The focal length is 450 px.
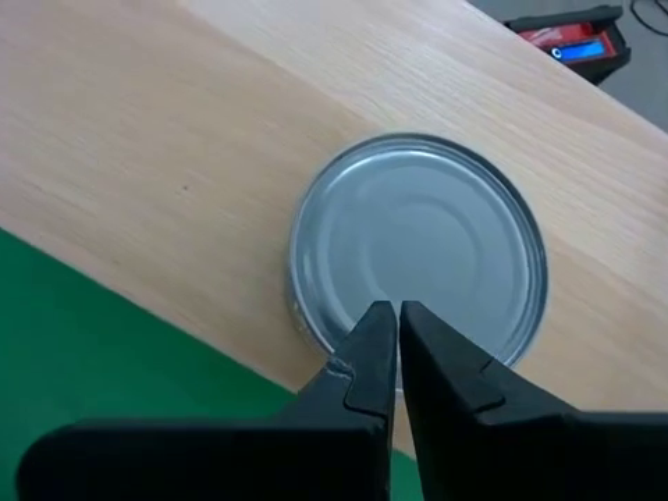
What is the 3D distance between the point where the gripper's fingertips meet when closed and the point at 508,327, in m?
0.052

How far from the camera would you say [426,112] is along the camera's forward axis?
19.5cm

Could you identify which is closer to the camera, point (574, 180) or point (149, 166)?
point (149, 166)

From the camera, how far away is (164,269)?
0.158m

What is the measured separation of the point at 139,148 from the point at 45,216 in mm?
38

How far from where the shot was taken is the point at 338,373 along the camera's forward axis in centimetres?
7.0

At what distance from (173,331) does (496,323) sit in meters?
0.108

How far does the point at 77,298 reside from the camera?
0.156 meters

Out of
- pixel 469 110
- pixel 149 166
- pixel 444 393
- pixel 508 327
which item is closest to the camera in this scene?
pixel 444 393

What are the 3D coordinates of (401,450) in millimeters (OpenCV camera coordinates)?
(24, 70, 159)

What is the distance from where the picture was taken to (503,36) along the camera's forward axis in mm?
216

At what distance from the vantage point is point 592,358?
17.9 centimetres

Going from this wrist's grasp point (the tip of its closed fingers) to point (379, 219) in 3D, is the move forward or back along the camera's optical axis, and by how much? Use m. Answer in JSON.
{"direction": "forward", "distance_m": 0.038}

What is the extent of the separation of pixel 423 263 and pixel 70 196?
12.1 cm

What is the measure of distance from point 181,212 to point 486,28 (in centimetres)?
16.7

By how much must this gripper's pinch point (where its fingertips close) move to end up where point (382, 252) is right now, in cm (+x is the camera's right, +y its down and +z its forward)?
(-0.2, -1.7, 3.6)

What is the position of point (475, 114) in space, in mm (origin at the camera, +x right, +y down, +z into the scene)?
(64, -61, 200)

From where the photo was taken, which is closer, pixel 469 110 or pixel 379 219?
pixel 379 219

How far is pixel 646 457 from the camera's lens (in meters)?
0.034

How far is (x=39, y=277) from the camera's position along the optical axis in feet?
0.510

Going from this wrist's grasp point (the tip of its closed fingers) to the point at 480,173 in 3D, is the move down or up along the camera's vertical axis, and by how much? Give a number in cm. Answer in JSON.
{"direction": "up", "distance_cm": 4.4}

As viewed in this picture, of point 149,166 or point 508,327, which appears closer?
point 508,327

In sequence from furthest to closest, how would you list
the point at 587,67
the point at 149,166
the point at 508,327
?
the point at 587,67 > the point at 149,166 > the point at 508,327

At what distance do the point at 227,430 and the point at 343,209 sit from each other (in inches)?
4.51

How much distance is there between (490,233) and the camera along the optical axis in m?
0.148

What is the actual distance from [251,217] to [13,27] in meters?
0.110

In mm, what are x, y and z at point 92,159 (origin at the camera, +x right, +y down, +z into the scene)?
(-84, -32, 163)
